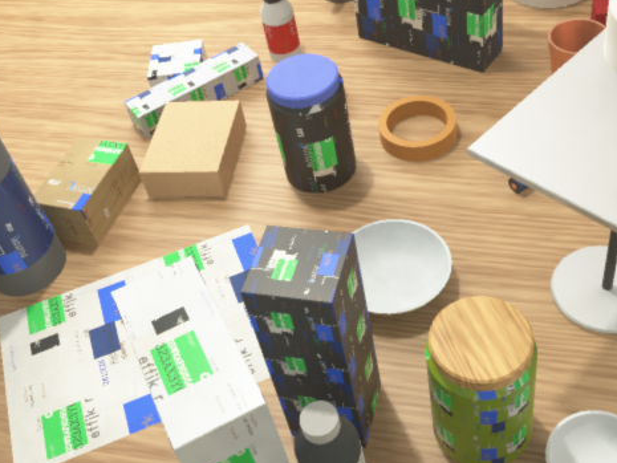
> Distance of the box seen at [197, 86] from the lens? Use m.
1.100 m
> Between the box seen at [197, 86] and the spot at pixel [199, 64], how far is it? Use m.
0.050 m
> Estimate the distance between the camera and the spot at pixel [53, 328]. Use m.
0.913 m
